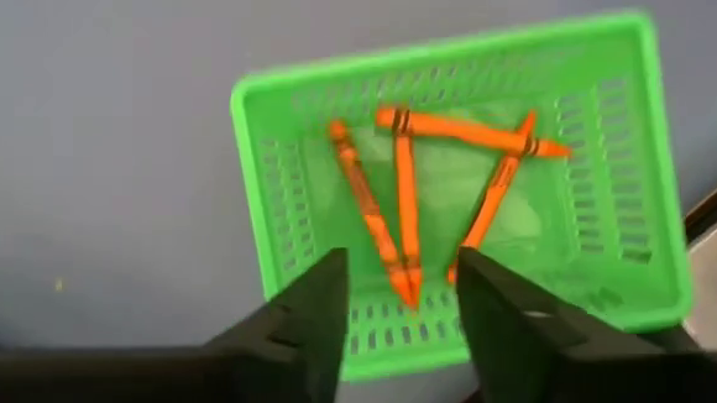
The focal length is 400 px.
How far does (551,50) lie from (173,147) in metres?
0.18

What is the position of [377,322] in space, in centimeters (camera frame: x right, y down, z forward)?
(0.9, 5.4, 18.0)

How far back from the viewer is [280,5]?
7.83 inches

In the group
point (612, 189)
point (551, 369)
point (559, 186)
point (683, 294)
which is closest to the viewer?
point (551, 369)

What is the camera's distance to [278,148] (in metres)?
0.17

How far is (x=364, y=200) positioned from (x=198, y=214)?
8.5cm

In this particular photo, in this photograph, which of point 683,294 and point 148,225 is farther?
point 148,225

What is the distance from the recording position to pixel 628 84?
0.492 feet

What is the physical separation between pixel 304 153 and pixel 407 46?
0.07 m

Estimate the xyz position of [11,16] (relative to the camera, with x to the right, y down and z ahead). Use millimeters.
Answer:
(-172, -91, 201)

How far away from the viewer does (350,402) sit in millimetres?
208

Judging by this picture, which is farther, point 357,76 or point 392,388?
point 392,388

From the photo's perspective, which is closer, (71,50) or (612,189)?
(612,189)

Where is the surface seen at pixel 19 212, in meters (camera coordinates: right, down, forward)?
(-0.172, 0.005, 0.206)

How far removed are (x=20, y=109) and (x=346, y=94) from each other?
0.17 metres

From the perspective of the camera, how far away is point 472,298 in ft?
0.32

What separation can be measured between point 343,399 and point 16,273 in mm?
179

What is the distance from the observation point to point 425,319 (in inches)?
6.94

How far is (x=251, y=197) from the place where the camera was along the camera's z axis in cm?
14.3

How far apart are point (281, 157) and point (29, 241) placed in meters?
0.14

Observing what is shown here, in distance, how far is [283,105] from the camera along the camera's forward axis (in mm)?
160

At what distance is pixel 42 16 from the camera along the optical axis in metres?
0.20

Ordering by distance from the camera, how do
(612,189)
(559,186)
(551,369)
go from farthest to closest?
(559,186), (612,189), (551,369)
